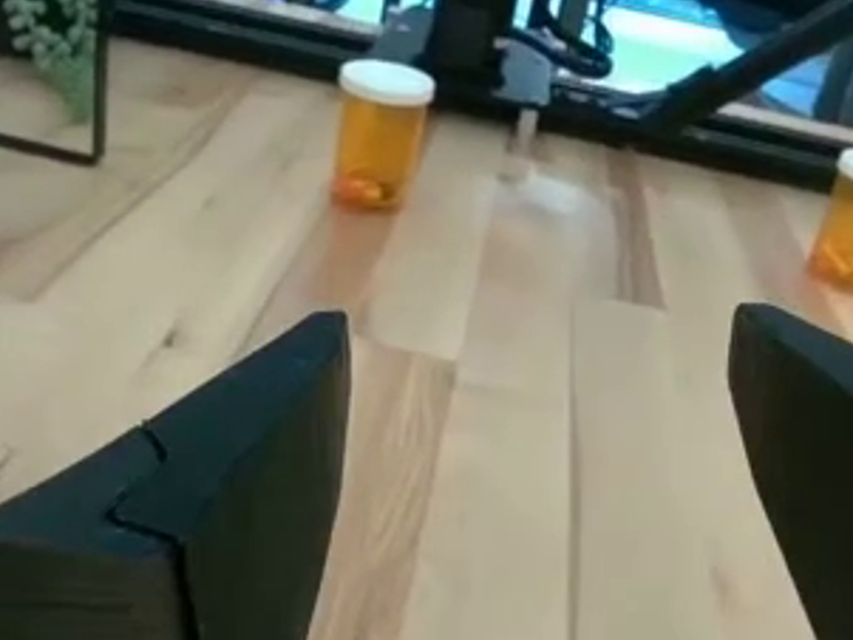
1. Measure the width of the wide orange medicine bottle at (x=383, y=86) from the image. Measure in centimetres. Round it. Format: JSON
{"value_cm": 4}
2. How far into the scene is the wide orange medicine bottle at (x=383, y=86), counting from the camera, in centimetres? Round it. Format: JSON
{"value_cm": 43}
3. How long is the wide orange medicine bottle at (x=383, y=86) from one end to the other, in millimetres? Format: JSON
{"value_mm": 71}
